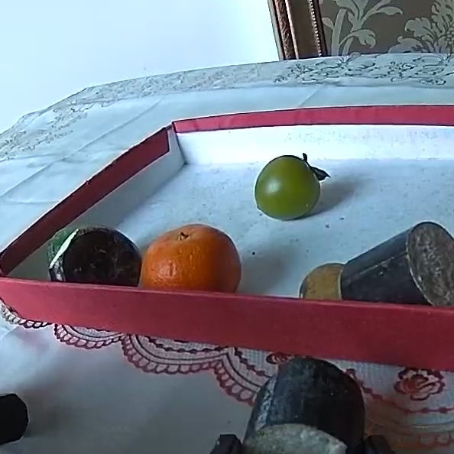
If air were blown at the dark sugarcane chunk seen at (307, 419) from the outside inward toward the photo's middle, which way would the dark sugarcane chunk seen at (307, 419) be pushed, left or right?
Left.

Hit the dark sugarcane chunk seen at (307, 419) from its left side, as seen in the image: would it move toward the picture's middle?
No.

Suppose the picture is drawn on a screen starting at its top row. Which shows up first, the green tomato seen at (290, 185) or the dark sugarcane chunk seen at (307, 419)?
The green tomato.

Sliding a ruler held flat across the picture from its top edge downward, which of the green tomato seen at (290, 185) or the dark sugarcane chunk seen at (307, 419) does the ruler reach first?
The green tomato.

